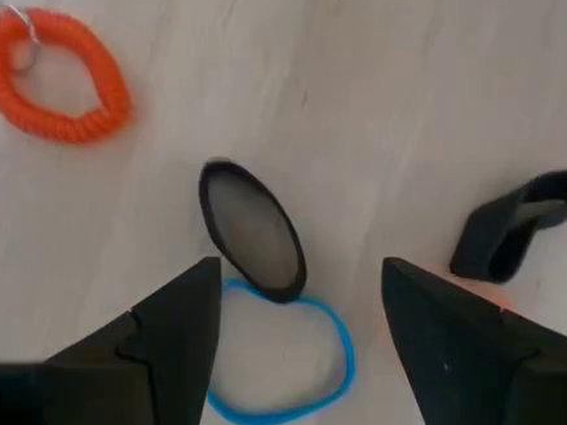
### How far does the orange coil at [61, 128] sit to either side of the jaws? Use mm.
84 millimetres to the left

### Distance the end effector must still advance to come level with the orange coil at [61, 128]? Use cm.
5.2 centimetres

